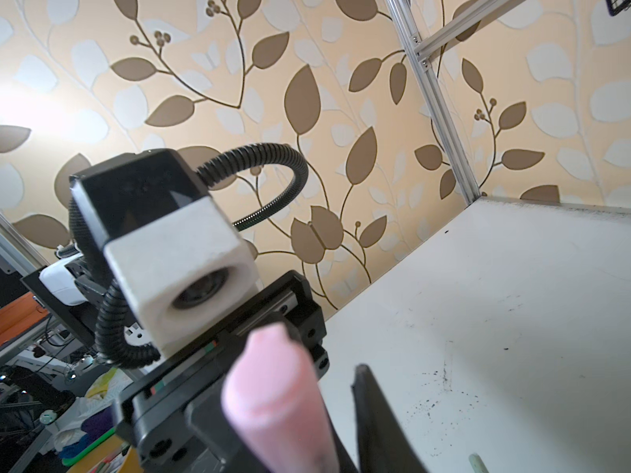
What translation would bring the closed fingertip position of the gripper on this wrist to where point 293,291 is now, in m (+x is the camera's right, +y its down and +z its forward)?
(-0.015, -0.018, 0.062)

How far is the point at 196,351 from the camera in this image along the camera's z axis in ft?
0.427

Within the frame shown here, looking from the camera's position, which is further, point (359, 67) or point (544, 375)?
point (359, 67)

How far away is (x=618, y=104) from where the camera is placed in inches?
16.12

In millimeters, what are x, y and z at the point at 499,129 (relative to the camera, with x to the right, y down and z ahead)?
(448, -243, 624)

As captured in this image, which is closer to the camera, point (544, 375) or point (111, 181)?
point (111, 181)

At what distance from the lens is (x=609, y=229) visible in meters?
0.448

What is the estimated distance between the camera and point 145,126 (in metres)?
0.604

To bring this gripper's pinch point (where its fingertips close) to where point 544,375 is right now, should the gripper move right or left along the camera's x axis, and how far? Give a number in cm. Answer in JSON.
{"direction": "right", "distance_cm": 29.7}

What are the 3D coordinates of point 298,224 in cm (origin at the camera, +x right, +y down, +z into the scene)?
(-4.3, -3.1, 72.7)

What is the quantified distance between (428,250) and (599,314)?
1.191 ft

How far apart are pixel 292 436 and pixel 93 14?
0.804 m

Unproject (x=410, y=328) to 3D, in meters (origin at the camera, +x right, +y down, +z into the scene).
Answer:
(0.192, 0.172, 0.530)

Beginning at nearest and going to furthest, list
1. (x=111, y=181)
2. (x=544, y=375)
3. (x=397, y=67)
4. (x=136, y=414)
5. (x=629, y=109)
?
(x=111, y=181)
(x=136, y=414)
(x=544, y=375)
(x=629, y=109)
(x=397, y=67)

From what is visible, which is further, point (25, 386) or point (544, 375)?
point (25, 386)

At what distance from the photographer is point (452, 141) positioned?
0.754 metres

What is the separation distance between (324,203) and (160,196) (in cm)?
66.3

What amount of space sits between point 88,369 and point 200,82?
1059 millimetres

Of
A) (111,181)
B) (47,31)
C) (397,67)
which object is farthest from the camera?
(397,67)

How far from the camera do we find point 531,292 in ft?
1.441

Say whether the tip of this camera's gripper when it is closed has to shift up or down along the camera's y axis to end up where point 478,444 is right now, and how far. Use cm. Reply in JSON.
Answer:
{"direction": "down", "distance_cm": 19.2}

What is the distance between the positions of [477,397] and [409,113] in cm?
65.7

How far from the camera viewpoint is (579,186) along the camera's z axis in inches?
20.99

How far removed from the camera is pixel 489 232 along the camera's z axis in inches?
24.41

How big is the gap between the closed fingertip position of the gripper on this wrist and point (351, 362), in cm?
49.9

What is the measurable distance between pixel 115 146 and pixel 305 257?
19.89 inches

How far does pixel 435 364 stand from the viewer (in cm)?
44.0
